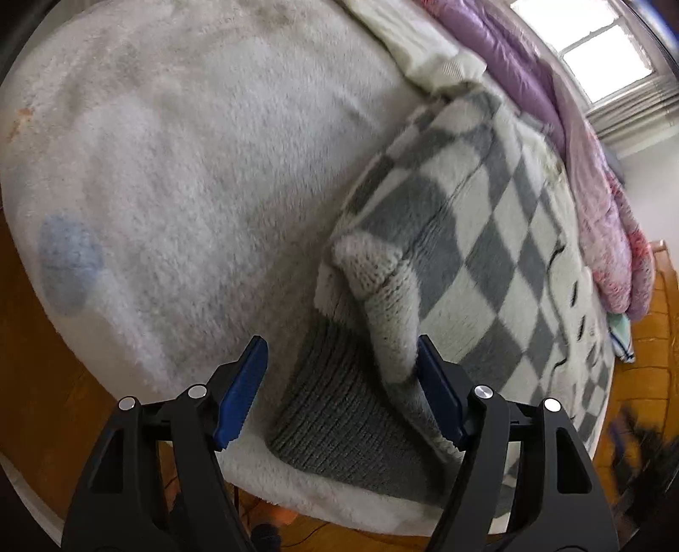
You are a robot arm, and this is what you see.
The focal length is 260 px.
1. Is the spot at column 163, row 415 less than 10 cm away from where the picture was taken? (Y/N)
Y
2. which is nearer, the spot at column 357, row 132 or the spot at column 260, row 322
spot at column 260, row 322
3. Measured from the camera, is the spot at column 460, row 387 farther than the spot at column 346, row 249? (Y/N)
N
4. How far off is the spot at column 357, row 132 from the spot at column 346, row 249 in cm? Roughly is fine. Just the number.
13
